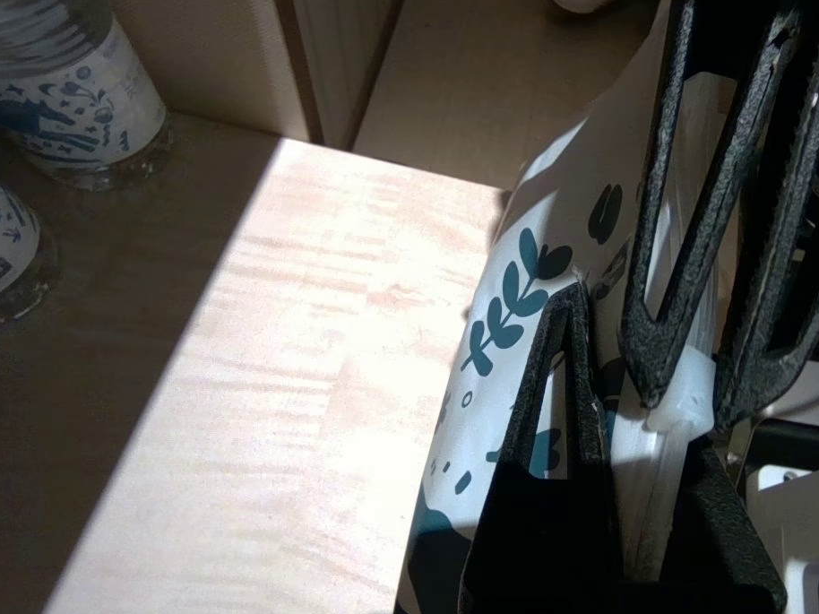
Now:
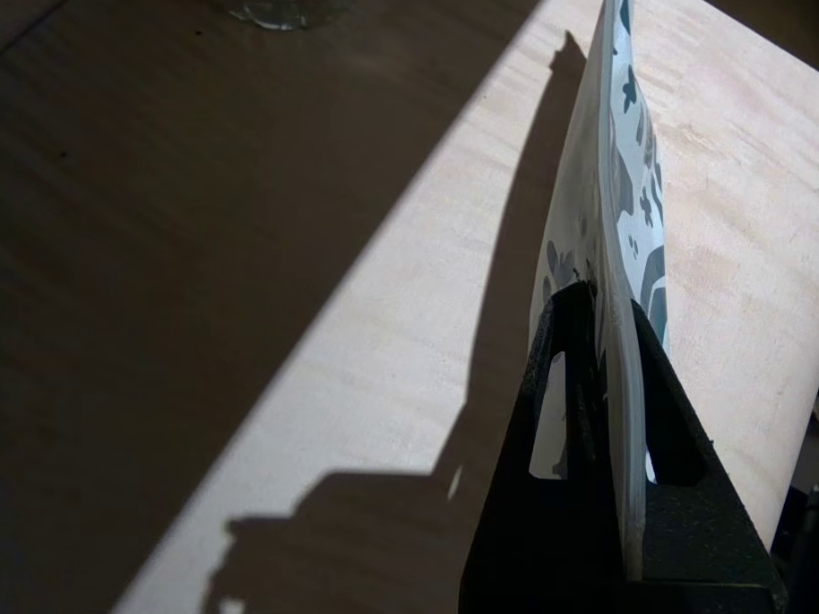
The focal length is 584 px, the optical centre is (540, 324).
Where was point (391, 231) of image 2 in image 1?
[120, 482]
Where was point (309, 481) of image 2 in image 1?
out of view
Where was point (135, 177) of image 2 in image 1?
out of view
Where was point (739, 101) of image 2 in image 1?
[443, 246]
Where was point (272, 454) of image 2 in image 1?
out of view
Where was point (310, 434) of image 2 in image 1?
out of view
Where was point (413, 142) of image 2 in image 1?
[133, 391]
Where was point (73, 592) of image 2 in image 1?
out of view
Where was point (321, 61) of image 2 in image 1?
[36, 344]
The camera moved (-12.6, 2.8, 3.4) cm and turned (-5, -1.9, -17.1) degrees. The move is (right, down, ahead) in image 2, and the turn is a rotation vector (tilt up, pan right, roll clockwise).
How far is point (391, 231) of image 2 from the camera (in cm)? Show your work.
Match in image 1: (120, 482)
Lens distortion: small
Without the rotation = (120, 482) rotated by (5, 1.9, 17.1) degrees = (133, 304)
Disparity in x = 133 - 391 = -258 px
Pixels from centre = 133 - 540 = -407 px
Depth = (focal length × move right - pixels from centre × move ahead) / disparity = (584 × (-12.6) - (-407) × 3.4) / (-258) = (-7358.4 - (-1383.8)) / (-258) = -5974.6 / (-258) = 23.2 cm
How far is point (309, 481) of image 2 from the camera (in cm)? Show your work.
Match in image 1: out of view, so can't triangulate
Depth ≈ 19.5 cm
